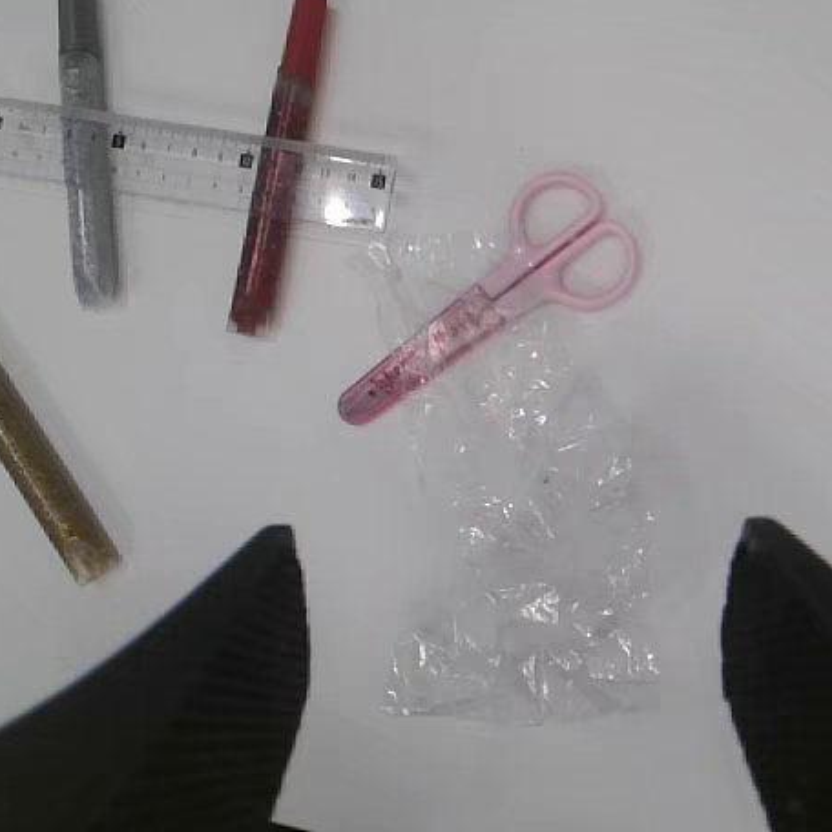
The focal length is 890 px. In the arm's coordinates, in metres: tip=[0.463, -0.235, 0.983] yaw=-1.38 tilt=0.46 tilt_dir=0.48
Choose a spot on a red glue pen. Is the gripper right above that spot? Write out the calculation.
Red glue pen: at (269, 221)
Spot straight below the gripper: (575, 437)
Offset right in the picture ≈ -0.111 m
Offset up in the picture ≈ 0.078 m
Picture right, in the arm's axes = (cos(yaw), sin(yaw)) = (cos(-1.38), sin(-1.38)) = (0.190, -0.982)
Picture up, in the arm's axes = (-sin(yaw), cos(yaw)) = (0.982, 0.190)
Move = offset right × picture right + offset up × picture up = -0.111 × (0.190, -0.982) + 0.078 × (0.982, 0.190) = (0.056, 0.124) m
New position = tip + move = (0.463, -0.235) + (0.056, 0.124) = (0.519, -0.111) m
Length of the move = √(0.056² + 0.124²) = 0.136 m
Lined up (within 0.02 m)? 0.136 ≥ 0.02, so no
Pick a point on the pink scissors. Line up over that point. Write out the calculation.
Pink scissors: at (528, 280)
Spot straight below the gripper: (575, 437)
Offset right in the picture ≈ -0.017 m
Offset up in the picture ≈ 0.057 m
Picture right, in the arm's axes = (cos(yaw), sin(yaw)) = (cos(-1.38), sin(-1.38)) = (0.190, -0.982)
Picture up, in the arm's axes = (-sin(yaw), cos(yaw)) = (0.982, 0.190)
Move = offset right × picture right + offset up × picture up = -0.017 × (0.190, -0.982) + 0.057 × (0.982, 0.190) = (0.053, 0.028) m
New position = tip + move = (0.463, -0.235) + (0.053, 0.028) = (0.516, -0.207) m
Length of the move = √(0.053² + 0.028²) = 0.060 m
Lined up already (within 0.02 m)? 0.060 ≥ 0.02, so no
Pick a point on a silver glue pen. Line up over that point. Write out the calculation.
Silver glue pen: at (83, 79)
Spot straight below the gripper: (575, 437)
Offset right in the picture ≈ -0.186 m
Offset up in the picture ≈ 0.135 m
Picture right, in the arm's axes = (cos(yaw), sin(yaw)) = (cos(-1.38), sin(-1.38)) = (0.190, -0.982)
Picture up, in the arm's axes = (-sin(yaw), cos(yaw)) = (0.982, 0.190)
Move = offset right × picture right + offset up × picture up = -0.186 × (0.190, -0.982) + 0.135 × (0.982, 0.190) = (0.097, 0.208) m
New position = tip + move = (0.463, -0.235) + (0.097, 0.208) = (0.560, -0.027) m
Length of the move = √(0.097² + 0.208²) = 0.230 m
Lined up already (within 0.02 m)? 0.230 ≥ 0.02, so no
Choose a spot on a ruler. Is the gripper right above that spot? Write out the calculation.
Ruler: at (188, 165)
Spot straight below the gripper: (575, 437)
Offset right in the picture ≈ -0.142 m
Offset up in the picture ≈ 0.100 m
Picture right, in the arm's axes = (cos(yaw), sin(yaw)) = (cos(-1.38), sin(-1.38)) = (0.190, -0.982)
Picture up, in the arm's axes = (-sin(yaw), cos(yaw)) = (0.982, 0.190)
Move = offset right × picture right + offset up × picture up = -0.142 × (0.190, -0.982) + 0.100 × (0.982, 0.190) = (0.071, 0.158) m
New position = tip + move = (0.463, -0.235) + (0.071, 0.158) = (0.534, -0.077) m
Length of the move = √(0.071² + 0.158²) = 0.173 m
Lined up (within 0.02 m)? 0.173 ≥ 0.02, so no
